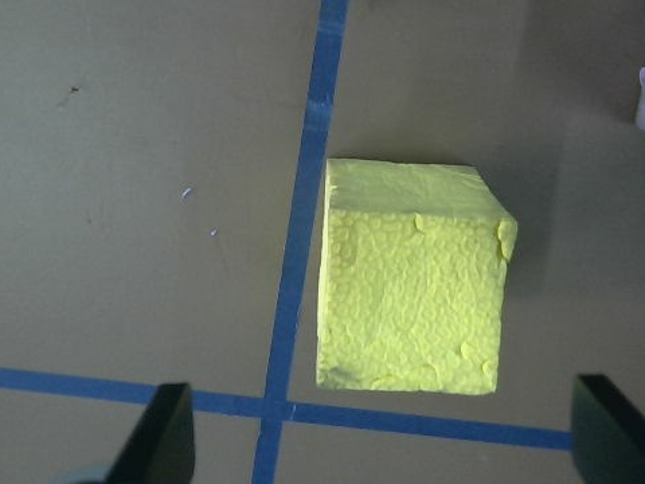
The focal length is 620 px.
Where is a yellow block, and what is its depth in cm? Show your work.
Position in the image: (409, 283)
Edge pixels: (320, 272), (504, 284)
Size in the image = √((504 - 320)² + (284 - 272)²) = 184 px
Actual size ≈ 5.6 cm
Distance from the camera = focal length · actual size / size in the image = 620 · 5.6 / 184 = 18.9 cm
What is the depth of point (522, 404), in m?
0.278
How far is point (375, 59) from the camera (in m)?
0.237
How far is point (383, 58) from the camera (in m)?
0.237
